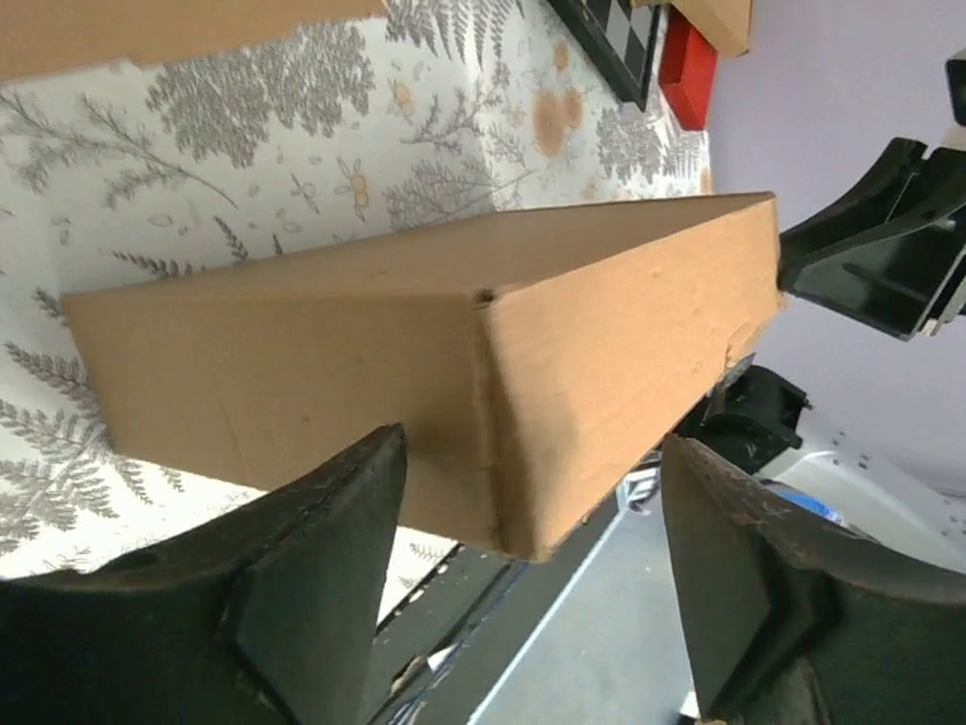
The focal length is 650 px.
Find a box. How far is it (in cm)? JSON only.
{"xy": [532, 333], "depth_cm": 14.2}
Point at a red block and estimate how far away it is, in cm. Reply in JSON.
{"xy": [687, 67], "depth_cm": 64.5}
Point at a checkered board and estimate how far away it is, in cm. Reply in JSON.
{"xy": [607, 30], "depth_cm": 50.1}
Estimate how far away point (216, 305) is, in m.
0.179
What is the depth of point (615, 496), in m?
0.622
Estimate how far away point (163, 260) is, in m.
0.250
